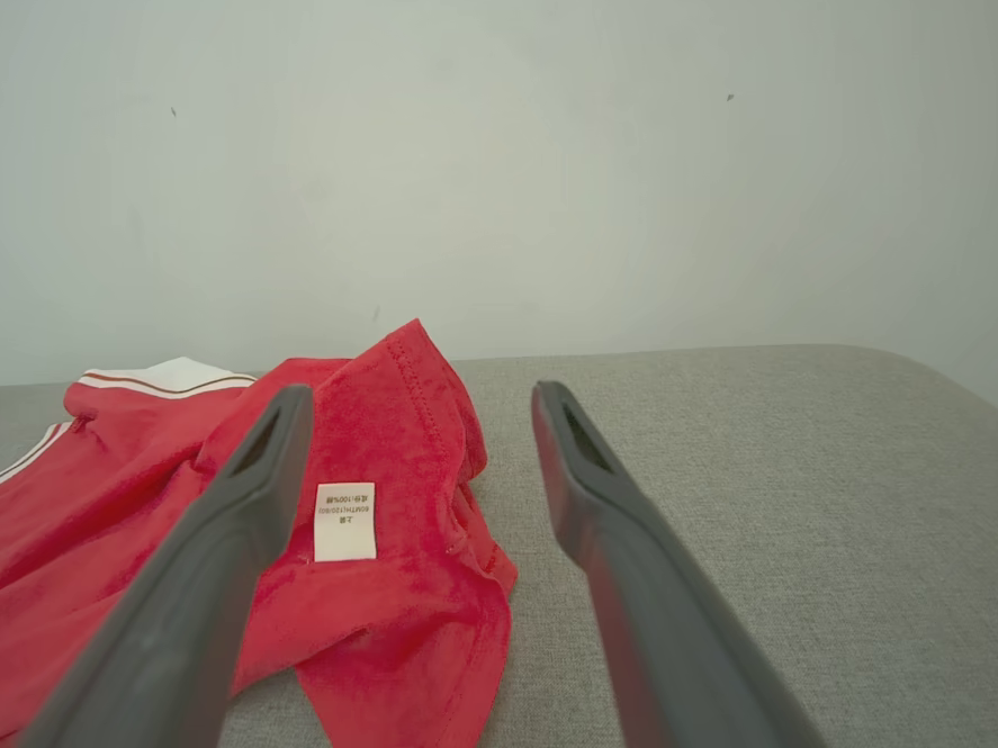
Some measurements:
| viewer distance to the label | 9 inches |
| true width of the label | 1 inch |
